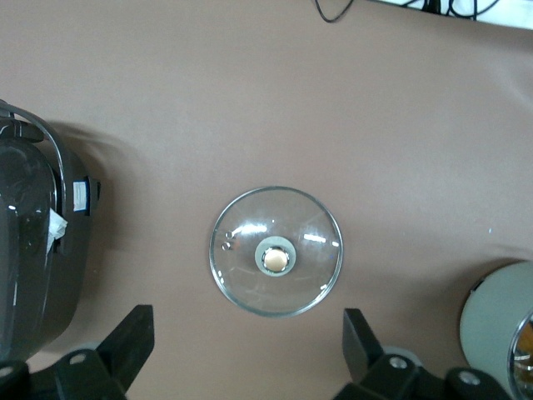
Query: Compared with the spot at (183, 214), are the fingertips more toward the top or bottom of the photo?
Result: Bottom.
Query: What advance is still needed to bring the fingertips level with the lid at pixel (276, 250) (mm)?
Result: 360 mm.
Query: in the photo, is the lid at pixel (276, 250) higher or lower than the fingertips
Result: Higher.
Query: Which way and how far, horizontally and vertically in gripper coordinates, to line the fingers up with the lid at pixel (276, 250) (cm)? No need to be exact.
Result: Right by 2 cm and down by 5 cm.
